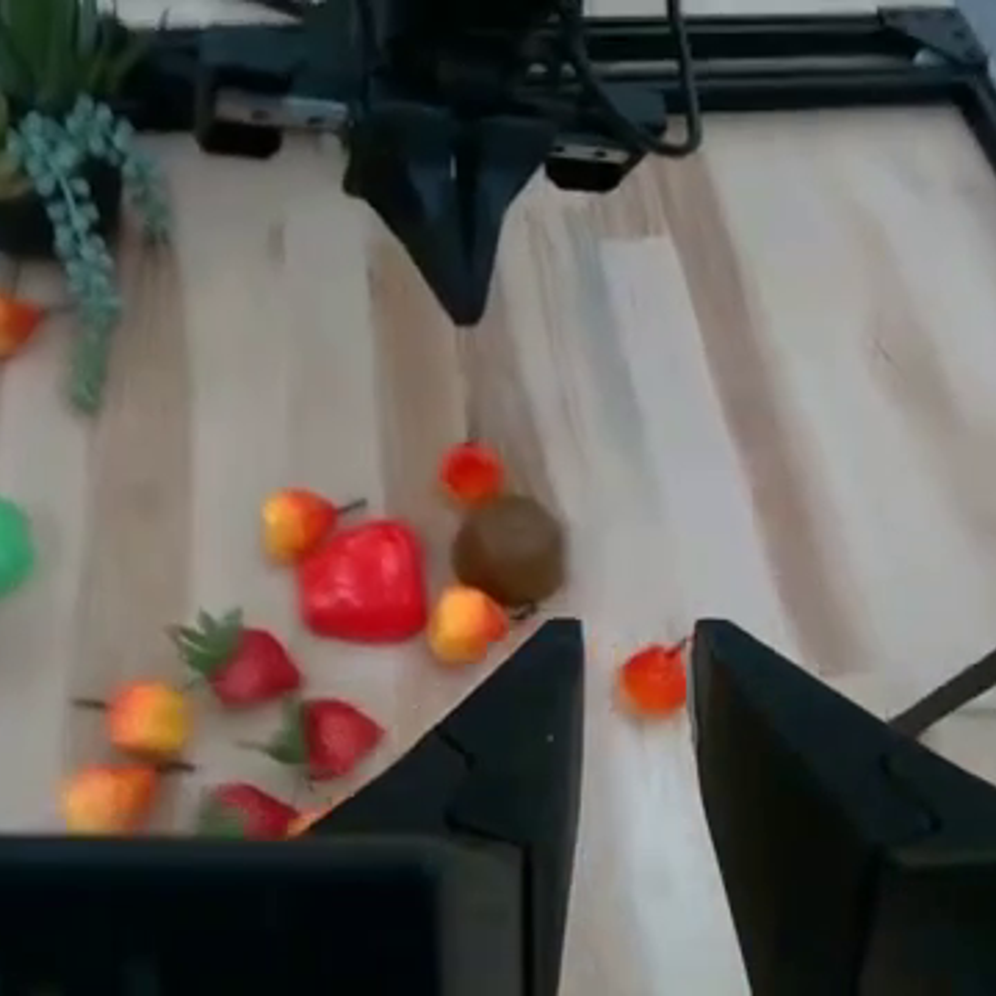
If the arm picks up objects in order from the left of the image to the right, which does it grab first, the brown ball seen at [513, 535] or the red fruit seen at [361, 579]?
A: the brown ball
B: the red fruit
B: the red fruit
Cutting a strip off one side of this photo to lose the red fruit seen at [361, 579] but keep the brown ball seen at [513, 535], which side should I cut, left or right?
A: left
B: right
A: left
